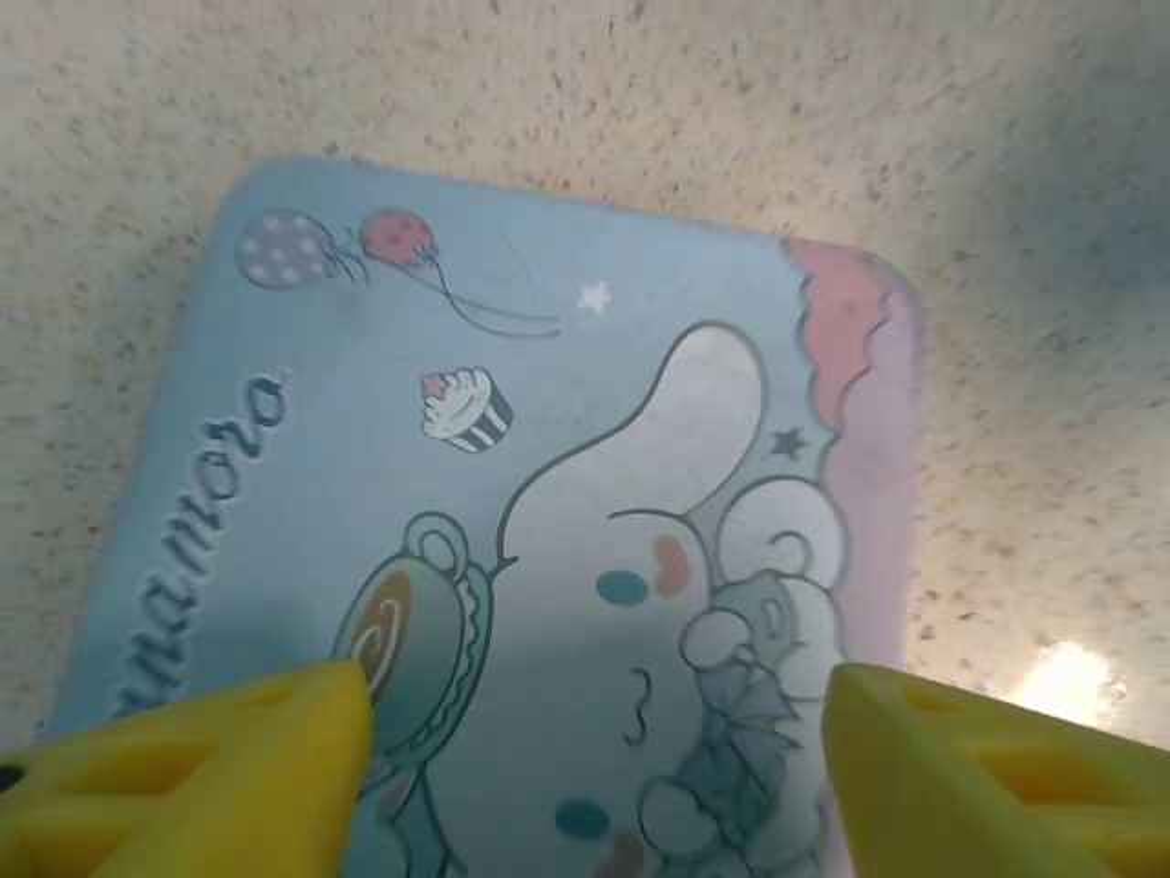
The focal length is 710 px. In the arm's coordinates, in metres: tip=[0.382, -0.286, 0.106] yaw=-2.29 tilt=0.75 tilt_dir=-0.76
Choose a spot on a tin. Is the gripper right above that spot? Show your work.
Tin: at (549, 458)
Spot straight below the gripper: (591, 690)
Offset right in the image ~ -0.008 m
Offset up in the image ~ 0.036 m
Image right, in the arm's axes = (cos(yaw), sin(yaw)) = (cos(-2.29), sin(-2.29)) = (-0.659, -0.752)
Image up, in the arm's axes = (-sin(yaw), cos(yaw)) = (0.752, -0.659)
Move = offset right * image right + offset up * image up = -0.008 * (-0.659, -0.752) + 0.036 * (0.752, -0.659) = (0.032, -0.018) m
New position = tip + move = (0.382, -0.286) + (0.032, -0.018) = (0.414, -0.304) m
Length of the move = sqrt(0.032**2 + (-0.018)**2) = 0.037 m
Lined up (within 0.02 m)? 0.037 >= 0.02, so no
